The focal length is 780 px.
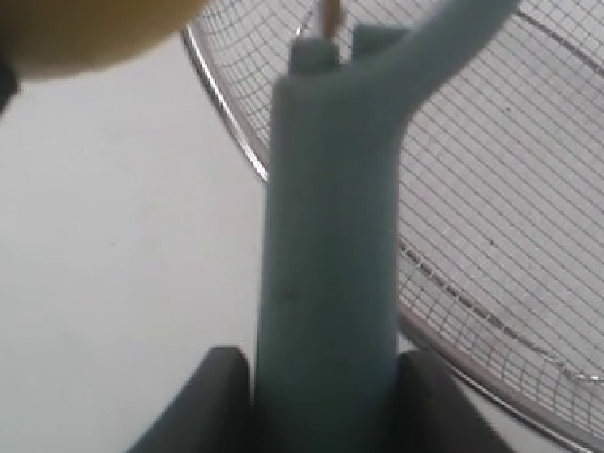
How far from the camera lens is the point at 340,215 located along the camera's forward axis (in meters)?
0.10

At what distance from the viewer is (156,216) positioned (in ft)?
0.94

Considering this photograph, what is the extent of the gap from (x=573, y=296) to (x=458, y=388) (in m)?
0.22

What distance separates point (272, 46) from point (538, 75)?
11.7 cm

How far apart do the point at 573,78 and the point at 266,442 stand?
28.2cm

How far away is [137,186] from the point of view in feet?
0.95

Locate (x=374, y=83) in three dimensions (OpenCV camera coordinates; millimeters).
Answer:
(9, -18, 99)

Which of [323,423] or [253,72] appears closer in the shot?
[323,423]

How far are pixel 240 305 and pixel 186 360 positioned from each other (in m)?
0.03

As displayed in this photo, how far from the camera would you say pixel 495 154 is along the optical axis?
1.052 ft

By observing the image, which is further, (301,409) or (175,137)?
(175,137)

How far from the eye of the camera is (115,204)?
0.29 m

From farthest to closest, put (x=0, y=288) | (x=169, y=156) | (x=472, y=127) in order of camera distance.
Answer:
1. (x=472, y=127)
2. (x=169, y=156)
3. (x=0, y=288)

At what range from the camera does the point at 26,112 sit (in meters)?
0.29

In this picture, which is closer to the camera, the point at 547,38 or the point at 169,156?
the point at 169,156

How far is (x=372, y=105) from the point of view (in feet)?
0.33

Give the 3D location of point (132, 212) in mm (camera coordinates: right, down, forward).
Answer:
(-61, -5, 286)

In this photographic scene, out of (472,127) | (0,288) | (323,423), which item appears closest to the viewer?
(323,423)

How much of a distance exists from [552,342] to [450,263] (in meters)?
0.05

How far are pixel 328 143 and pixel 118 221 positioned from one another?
197 mm

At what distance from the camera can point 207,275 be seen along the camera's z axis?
0.926 feet

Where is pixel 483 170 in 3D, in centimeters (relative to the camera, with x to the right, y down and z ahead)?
(7.4, -2.3, 31.7)

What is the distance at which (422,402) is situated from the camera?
0.323 feet
